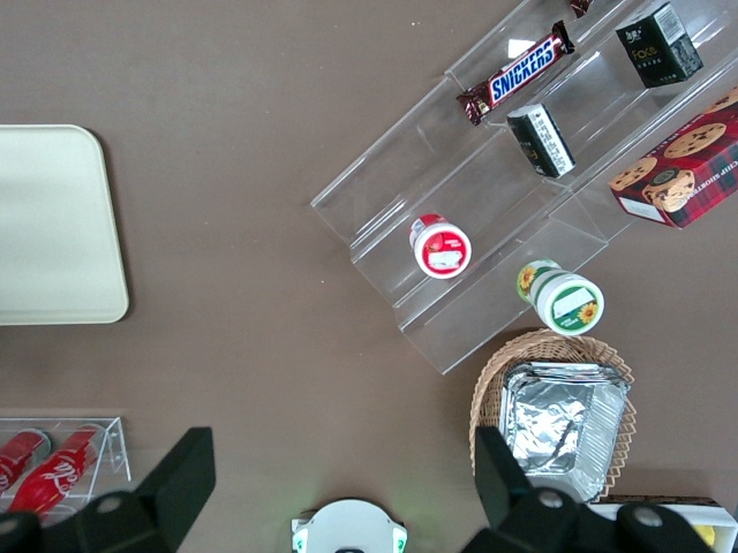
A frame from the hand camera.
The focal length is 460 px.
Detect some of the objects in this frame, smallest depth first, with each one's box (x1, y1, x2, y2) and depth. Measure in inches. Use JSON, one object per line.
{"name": "white green yellow container", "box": [517, 259, 604, 335], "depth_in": 14.9}
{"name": "white red plastic cup", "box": [409, 213, 472, 279], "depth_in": 15.6}
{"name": "chocolate candy bar", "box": [507, 104, 575, 177], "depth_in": 16.9}
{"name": "chocolate candy bar", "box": [457, 21, 574, 126], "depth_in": 19.0}
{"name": "clear plastic display rack", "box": [311, 0, 738, 373], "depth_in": 22.9}
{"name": "round wicker basket", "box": [469, 329, 637, 499], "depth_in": 25.5}
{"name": "foil wrapped package", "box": [500, 363, 630, 501], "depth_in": 26.0}

